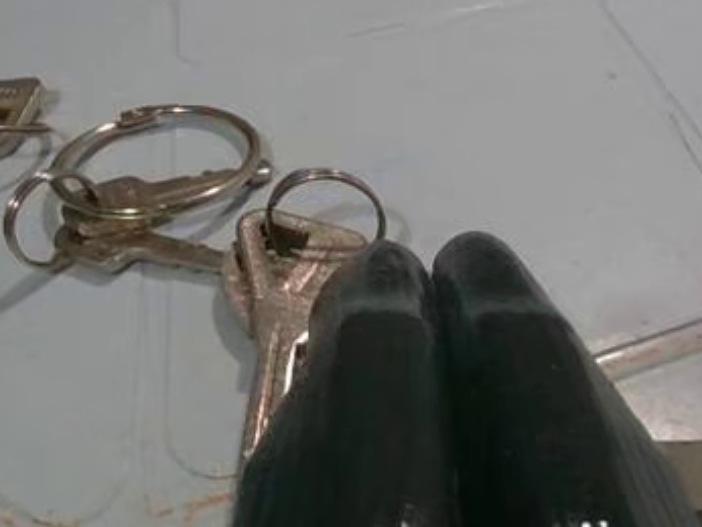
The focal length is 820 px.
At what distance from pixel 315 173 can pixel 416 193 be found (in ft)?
0.063

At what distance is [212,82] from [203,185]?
4.1cm

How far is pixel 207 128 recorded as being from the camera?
0.171 meters

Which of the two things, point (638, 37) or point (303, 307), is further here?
point (638, 37)

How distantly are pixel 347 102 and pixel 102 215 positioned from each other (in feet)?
0.187

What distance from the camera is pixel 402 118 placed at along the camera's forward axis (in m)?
0.167

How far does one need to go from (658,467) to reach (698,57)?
0.436 ft

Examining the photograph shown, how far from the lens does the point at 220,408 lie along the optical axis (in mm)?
122

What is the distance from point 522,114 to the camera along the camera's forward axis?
164 millimetres

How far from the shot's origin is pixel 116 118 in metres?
0.176

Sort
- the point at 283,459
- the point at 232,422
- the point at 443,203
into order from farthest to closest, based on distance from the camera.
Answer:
the point at 443,203 > the point at 232,422 > the point at 283,459

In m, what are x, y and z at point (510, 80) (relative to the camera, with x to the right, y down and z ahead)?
(0.034, -0.039, 0.173)

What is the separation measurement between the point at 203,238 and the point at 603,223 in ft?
0.228

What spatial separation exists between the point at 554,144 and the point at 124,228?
0.265 feet

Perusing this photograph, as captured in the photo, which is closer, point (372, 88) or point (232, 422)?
point (232, 422)

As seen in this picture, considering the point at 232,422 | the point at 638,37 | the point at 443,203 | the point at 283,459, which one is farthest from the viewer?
the point at 638,37

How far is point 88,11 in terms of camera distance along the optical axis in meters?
0.212

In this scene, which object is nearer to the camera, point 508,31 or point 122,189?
point 122,189

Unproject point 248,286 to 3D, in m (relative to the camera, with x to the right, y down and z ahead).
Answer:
(-0.016, 0.004, 0.130)

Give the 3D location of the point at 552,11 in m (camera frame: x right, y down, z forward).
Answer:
(0.048, -0.060, 0.192)

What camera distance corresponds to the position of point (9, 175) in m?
0.166

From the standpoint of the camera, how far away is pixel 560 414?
0.065 m

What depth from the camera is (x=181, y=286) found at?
0.140 metres
